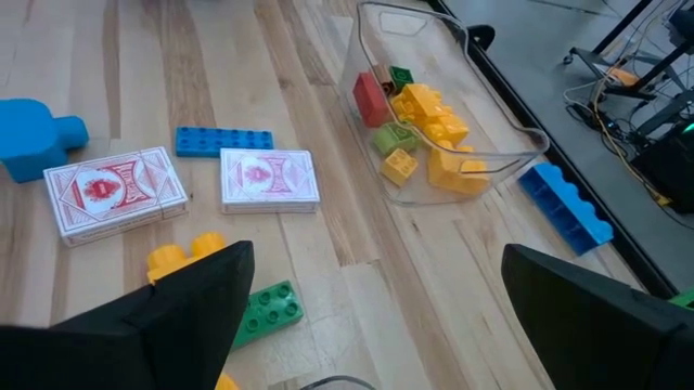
Rebuilding this photo as paper cutout layers, should the green brick at (273, 312) be placed behind the blue block at (587, 233)? Answer: No
If the camera rolled a full turn around its lens axis, which side of the image would the large blue studded plastic brick at (201, 141) be on, left or right? Answer: Left
If the blue block at (587, 233) and the large blue studded plastic brick at (201, 141) were swept rightward together in the camera's view, which of the large blue studded plastic brick at (201, 141) or the blue block at (587, 233) would be at the back, liable to be bumped from behind? Answer: The large blue studded plastic brick
Scanning the image column by column from right to left, which do you reach first, the yellow brick at (398, 166) or the green brick at (273, 312)? Answer: The yellow brick
If the camera panned left, would the blue block at (587, 233)'s distance from the centre of the view grow? Answer: Yes
Would a rightward swipe starting at the green brick at (273, 312), as seen by the camera, head toward the yellow brick at (398, 166)? Answer: Yes
